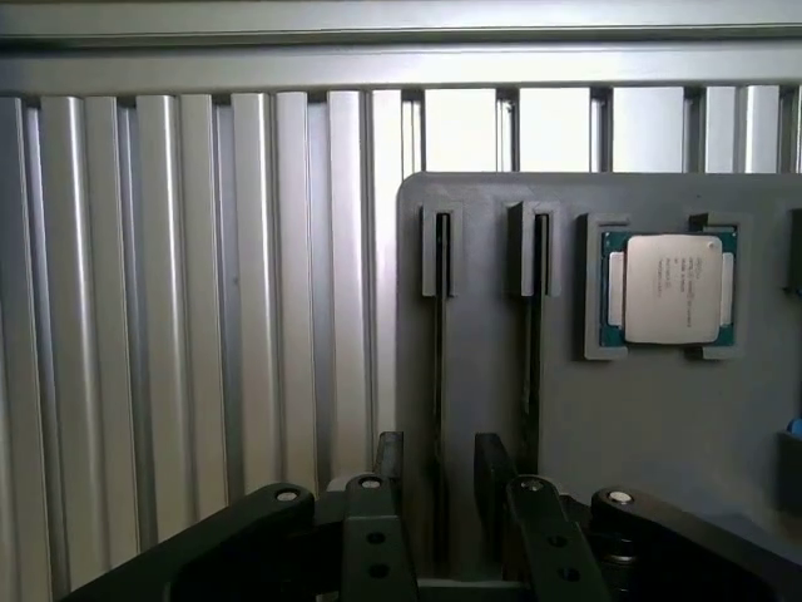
### What's the grasp width for the processor chip?
A: 3.8 centimetres
B: 6.5 centimetres
A: 3.8 centimetres

### How far are the gray holder at (x=652, y=414) and the ram at (x=442, y=364) from each other?
A: 9.1 centimetres
B: 1.3 centimetres
C: 4.7 centimetres
D: 2.5 centimetres
A: 9.1 centimetres

